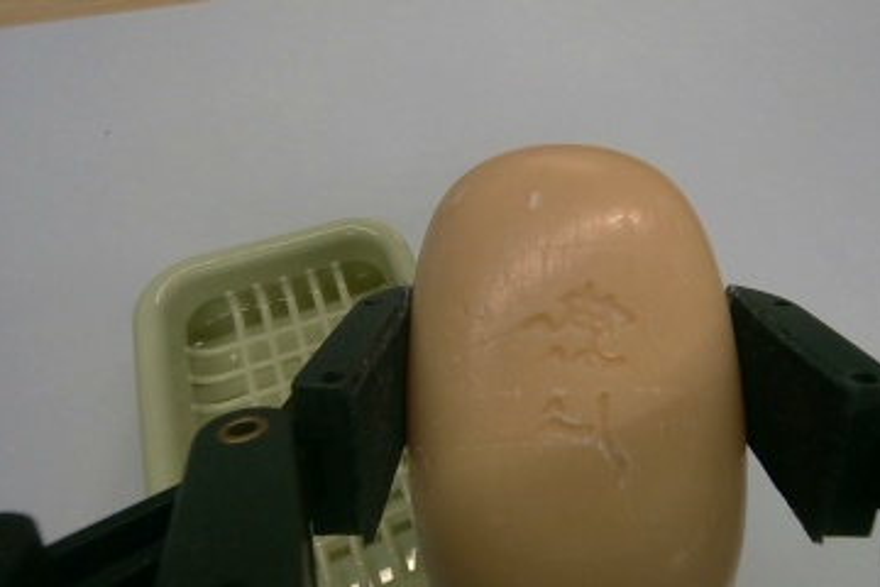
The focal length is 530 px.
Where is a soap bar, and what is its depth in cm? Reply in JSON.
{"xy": [575, 404], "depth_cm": 7.4}
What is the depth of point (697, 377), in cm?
7.8
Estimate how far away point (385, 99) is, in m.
0.258
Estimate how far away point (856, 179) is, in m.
0.264
